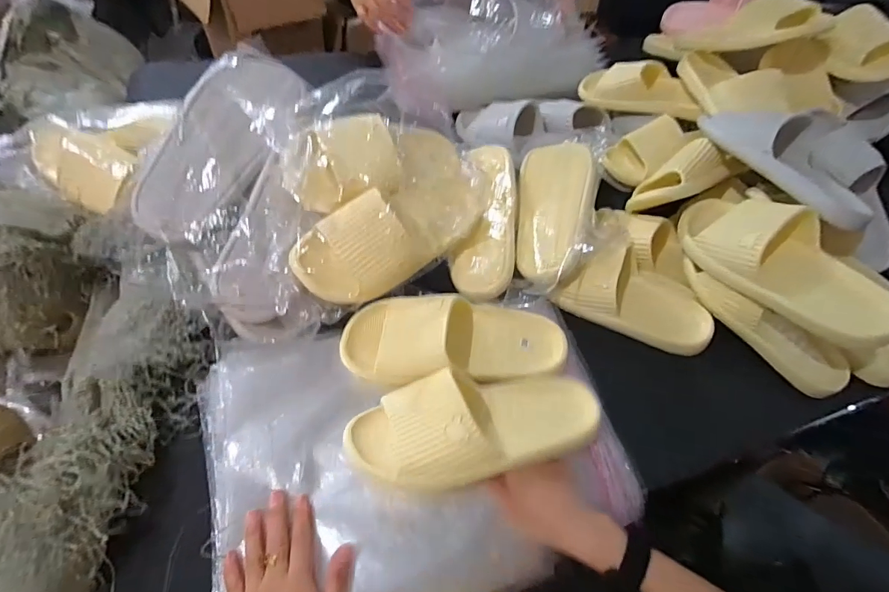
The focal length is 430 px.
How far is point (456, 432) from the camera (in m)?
0.401
